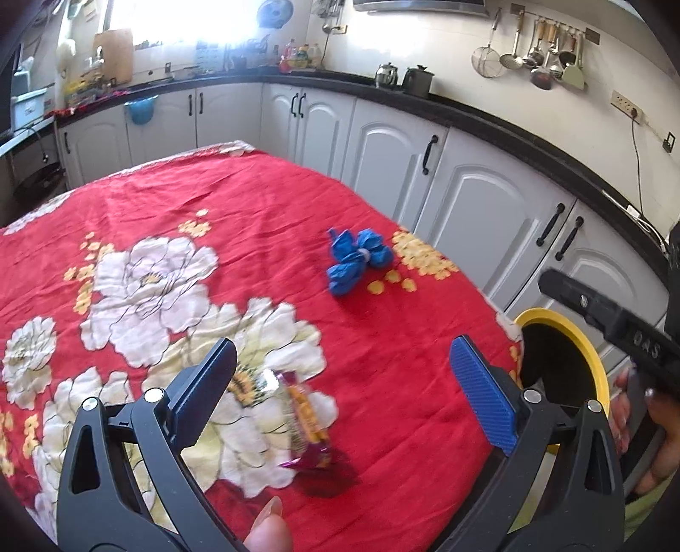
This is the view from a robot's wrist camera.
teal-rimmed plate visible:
N
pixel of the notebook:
no notebook visible
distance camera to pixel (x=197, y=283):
22.6 centimetres
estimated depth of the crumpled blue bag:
26.4 centimetres
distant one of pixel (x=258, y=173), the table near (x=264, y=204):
pixel (x=258, y=173)
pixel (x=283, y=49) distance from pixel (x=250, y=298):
195.5 centimetres
